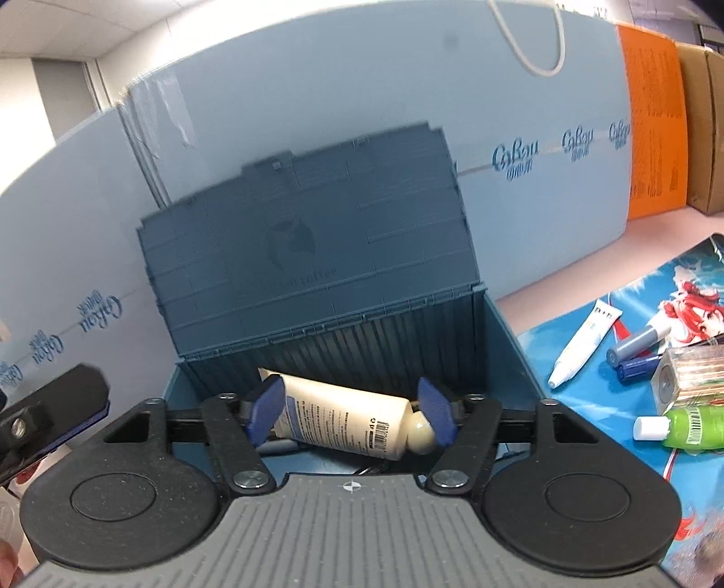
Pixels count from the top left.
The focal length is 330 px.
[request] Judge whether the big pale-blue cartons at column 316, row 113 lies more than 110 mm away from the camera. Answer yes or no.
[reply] yes
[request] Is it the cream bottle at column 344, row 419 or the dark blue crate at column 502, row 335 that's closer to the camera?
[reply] the dark blue crate
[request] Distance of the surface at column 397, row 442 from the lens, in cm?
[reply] around 18.0 cm
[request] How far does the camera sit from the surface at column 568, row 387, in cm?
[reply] around 20.9 cm
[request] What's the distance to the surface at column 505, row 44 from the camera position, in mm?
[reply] around 182 mm
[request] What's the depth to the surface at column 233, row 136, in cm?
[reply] around 18.0 cm
